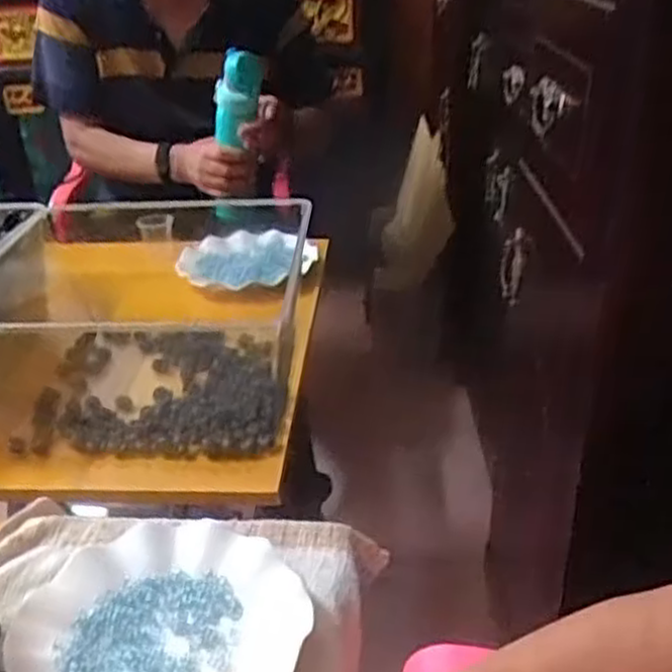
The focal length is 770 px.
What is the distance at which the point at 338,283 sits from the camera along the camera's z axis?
1.945 metres

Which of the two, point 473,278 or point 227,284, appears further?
point 473,278

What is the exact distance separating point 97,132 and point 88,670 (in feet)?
3.483

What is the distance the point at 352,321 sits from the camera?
1.891 meters

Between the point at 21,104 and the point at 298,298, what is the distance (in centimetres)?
112.0

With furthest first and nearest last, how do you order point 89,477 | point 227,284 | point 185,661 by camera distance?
1. point 227,284
2. point 89,477
3. point 185,661

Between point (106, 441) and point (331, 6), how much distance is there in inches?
49.51

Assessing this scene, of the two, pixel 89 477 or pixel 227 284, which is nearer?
pixel 89 477

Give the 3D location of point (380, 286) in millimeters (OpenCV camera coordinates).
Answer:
(107, -117, 1896)

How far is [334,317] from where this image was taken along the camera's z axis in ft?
6.167

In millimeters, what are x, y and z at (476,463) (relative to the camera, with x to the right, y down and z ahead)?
(278, 253, 1531)

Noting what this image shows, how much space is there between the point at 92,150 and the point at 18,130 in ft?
1.926

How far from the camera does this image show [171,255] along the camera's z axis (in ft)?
3.712

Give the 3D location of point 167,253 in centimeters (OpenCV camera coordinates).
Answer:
(-24.6, -11.9, 113.3)

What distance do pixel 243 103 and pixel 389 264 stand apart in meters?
0.789

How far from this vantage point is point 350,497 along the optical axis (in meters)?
1.502

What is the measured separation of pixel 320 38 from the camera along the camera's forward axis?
1.669 m

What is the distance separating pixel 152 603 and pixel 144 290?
568 mm

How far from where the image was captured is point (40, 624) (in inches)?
19.10

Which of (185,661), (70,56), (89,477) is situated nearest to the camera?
(185,661)

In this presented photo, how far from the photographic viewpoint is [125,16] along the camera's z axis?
1293 mm

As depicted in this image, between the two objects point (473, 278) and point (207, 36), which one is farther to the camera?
point (473, 278)

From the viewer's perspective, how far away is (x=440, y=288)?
177.6cm
